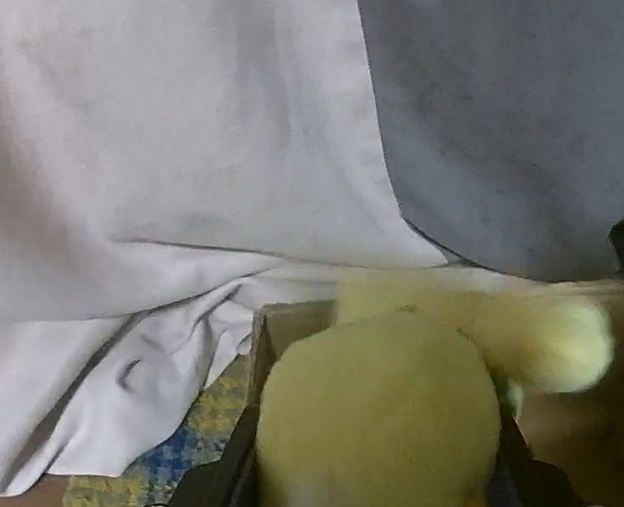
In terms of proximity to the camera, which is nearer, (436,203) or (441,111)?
(441,111)

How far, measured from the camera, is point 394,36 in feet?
1.000

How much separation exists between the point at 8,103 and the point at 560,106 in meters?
0.320

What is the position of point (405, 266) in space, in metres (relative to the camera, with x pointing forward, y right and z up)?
(0.412, 0.074, -0.010)

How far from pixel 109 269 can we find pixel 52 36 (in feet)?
0.526

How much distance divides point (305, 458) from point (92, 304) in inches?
11.44

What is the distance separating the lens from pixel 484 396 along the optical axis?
0.087 m

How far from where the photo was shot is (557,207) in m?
0.320

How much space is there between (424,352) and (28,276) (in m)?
0.270

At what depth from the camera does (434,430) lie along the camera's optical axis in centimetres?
8.2

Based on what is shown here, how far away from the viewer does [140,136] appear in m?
0.277

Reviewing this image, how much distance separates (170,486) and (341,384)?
1.008ft

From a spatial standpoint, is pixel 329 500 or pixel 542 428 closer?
pixel 329 500

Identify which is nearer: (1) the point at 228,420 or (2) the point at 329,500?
(2) the point at 329,500

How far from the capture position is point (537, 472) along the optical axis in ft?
0.261

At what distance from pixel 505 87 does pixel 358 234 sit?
0.150 metres

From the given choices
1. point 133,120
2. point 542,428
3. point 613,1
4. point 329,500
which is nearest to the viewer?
point 329,500

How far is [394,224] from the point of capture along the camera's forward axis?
1.321 ft

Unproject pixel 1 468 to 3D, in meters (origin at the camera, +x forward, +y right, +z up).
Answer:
(0.309, -0.229, -0.148)

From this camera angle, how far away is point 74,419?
0.349 meters

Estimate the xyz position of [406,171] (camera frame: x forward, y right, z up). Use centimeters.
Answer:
(37.4, 6.7, 5.9)

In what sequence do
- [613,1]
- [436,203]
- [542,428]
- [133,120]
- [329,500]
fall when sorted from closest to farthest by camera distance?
[329,500], [613,1], [133,120], [542,428], [436,203]

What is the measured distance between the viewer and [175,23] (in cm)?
23.2
